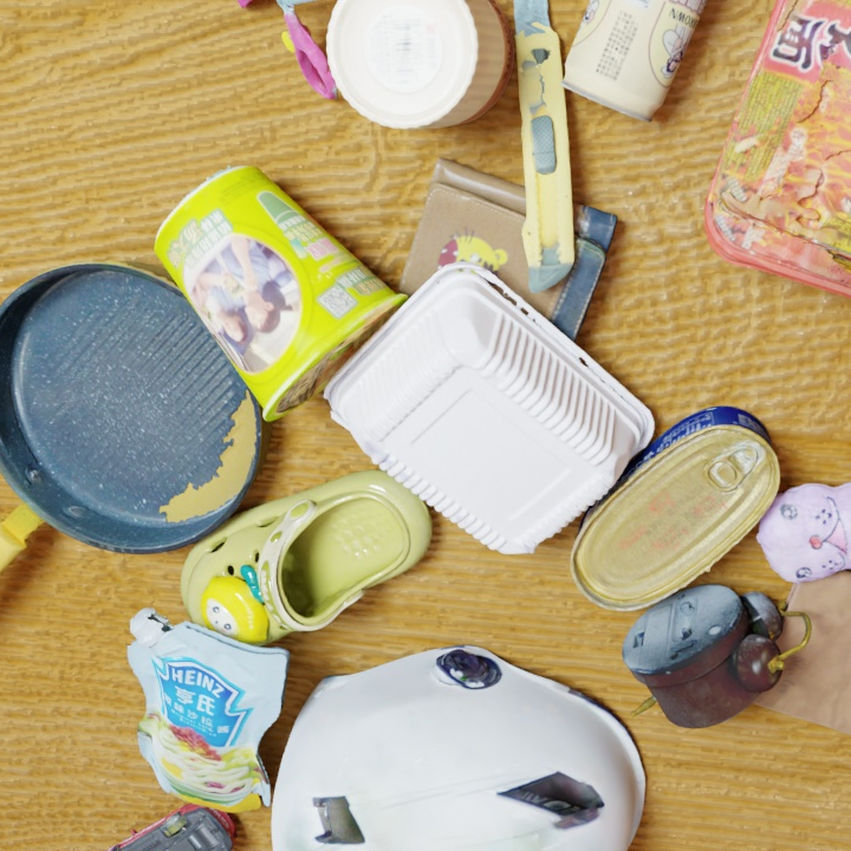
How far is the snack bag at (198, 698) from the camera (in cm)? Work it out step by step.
Edges: (204, 627), (204, 806)
Real size ≈ 12.3 cm
Apparent size = 806 − 627 = 179 px
Focal length ≈ 1080 px
Depth = focal length × real size / apparent size = 1080 × 12.3 / 179 = 74.2 cm
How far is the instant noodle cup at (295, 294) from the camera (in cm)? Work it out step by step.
Edges: (179, 202), (343, 359)
Real size ≈ 13.5 cm
Apparent size = √((343 − 179)² + (359 − 202)²) = 227 px
Depth = focal length × real size / apparent size = 1080 × 13.5 / 227 = 64.2 cm
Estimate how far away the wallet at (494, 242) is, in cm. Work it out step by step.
Edges: (418, 221), (600, 278)
Real size ≈ 11.4 cm
Apparent size = √((600 − 418)² + (278 − 221)²) = 191 px
Depth = focal length × real size / apparent size = 1080 × 11.4 / 191 = 64.5 cm
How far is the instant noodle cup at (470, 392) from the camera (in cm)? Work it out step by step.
Edges: (384, 323), (590, 506)
Real size ≈ 16.4 cm
Apparent size = √((590 − 384)² + (506 − 323)²) = 276 px
Depth = focal length × real size / apparent size = 1080 × 16.4 / 276 = 64.2 cm
